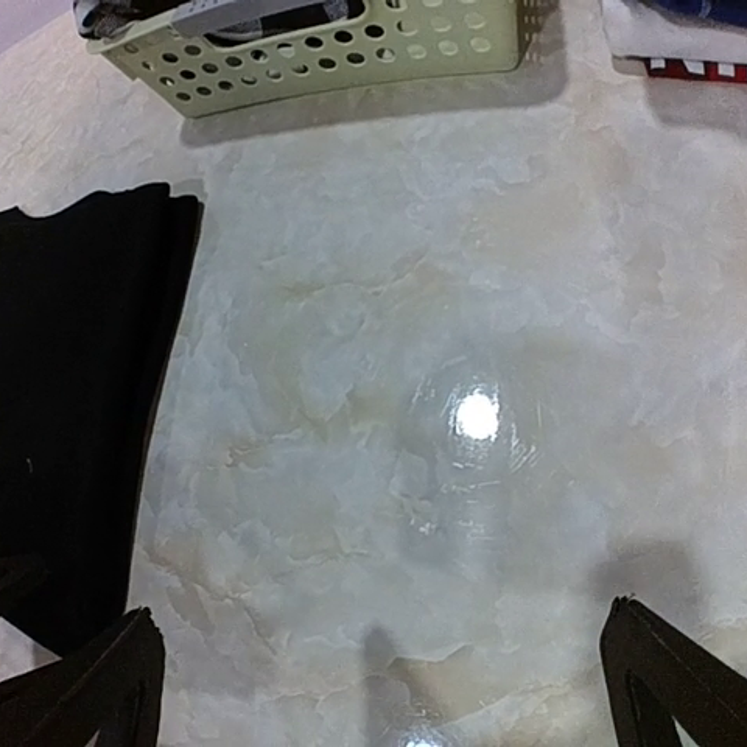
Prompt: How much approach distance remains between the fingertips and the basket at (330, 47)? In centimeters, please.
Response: The basket at (330, 47) is 19.1 centimeters ahead.

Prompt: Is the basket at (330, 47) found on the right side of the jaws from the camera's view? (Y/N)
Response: N

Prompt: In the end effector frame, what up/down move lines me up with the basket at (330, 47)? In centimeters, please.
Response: 13.3 centimeters up relative to the gripper axis.

